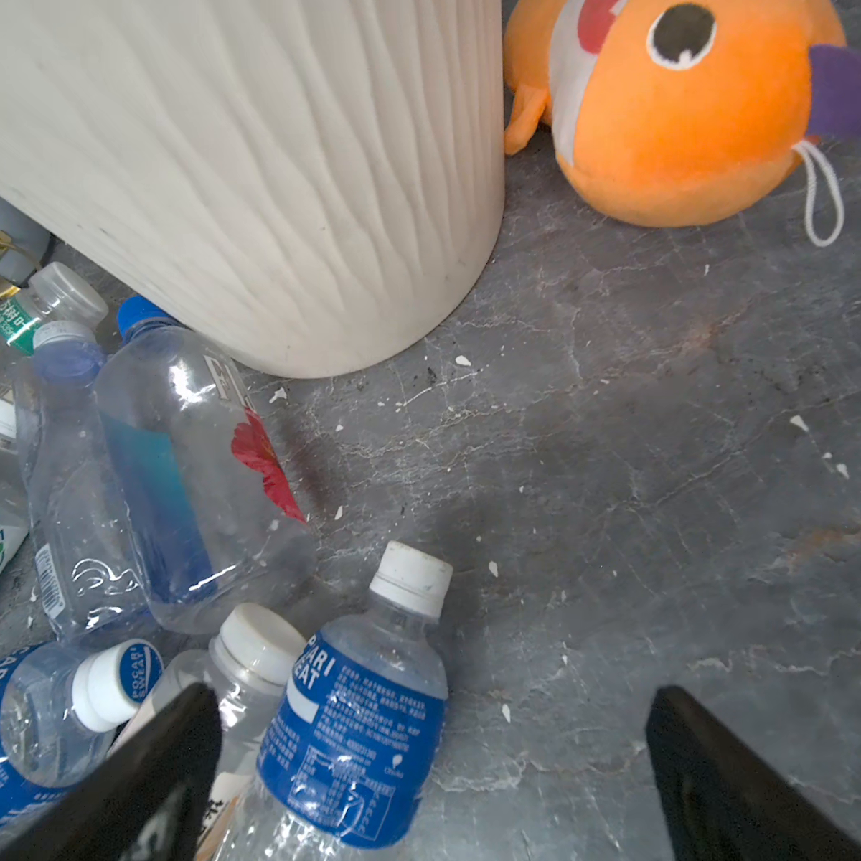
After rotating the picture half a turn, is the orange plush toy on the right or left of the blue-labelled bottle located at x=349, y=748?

Left

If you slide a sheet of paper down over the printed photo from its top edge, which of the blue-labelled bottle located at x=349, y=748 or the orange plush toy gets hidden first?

The orange plush toy

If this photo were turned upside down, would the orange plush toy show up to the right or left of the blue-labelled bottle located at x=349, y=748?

Left

